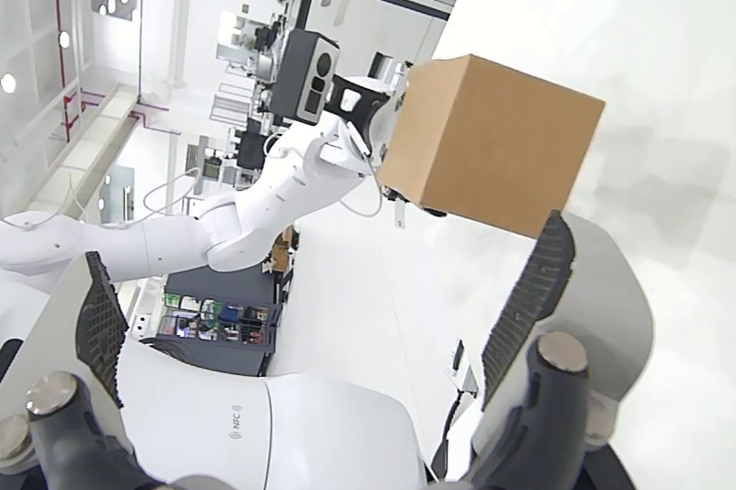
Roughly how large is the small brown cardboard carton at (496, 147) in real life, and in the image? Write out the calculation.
Real span ≈ 11.7 cm
Edges: (399, 114), (577, 175)
Span in pixels = √((577 − 399)² + (175 − 114)²) = 188 px
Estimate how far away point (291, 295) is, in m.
4.78
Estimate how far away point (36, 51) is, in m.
6.09
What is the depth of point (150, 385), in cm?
47.0
